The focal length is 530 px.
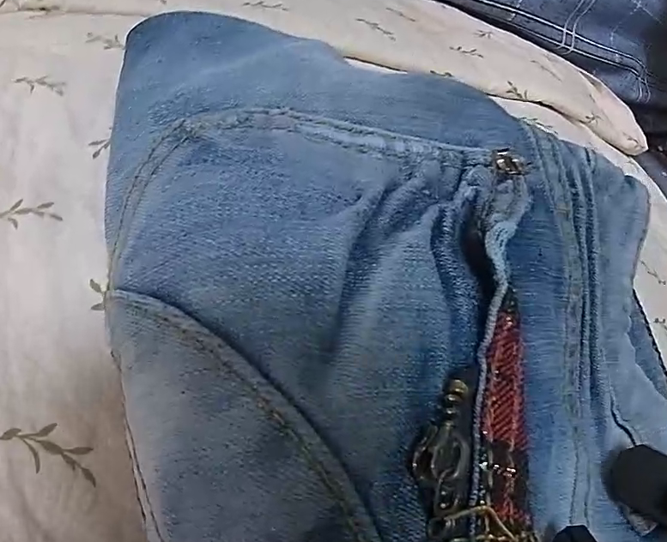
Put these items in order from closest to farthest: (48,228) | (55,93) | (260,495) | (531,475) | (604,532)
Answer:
(260,495), (531,475), (604,532), (48,228), (55,93)

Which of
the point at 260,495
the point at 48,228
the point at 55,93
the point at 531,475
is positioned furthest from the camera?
the point at 55,93

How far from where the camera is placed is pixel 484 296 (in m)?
0.11

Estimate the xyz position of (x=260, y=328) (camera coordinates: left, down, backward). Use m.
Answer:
(0.013, 0.010, -0.090)

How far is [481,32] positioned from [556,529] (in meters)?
0.38

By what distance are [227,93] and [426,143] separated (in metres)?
0.05

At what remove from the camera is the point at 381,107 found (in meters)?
0.14

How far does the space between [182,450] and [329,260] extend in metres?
0.04

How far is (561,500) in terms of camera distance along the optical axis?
101 mm

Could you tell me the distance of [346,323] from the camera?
0.09 m

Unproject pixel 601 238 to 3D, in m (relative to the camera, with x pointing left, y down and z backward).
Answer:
(-0.094, -0.015, -0.171)

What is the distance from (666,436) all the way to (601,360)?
3.9cm

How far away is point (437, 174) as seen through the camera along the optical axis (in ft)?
0.42

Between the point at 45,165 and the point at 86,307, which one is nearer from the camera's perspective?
the point at 86,307

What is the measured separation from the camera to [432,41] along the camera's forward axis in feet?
1.10

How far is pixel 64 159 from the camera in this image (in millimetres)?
168

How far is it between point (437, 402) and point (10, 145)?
6.77 inches

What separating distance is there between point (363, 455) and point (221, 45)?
0.387 ft

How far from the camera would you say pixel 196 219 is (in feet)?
0.33

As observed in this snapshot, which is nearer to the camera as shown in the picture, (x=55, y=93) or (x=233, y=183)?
(x=233, y=183)

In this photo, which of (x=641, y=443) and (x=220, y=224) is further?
(x=641, y=443)

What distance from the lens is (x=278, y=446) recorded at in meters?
0.08

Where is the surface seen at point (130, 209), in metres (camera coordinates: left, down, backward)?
(0.044, -0.015, -0.108)
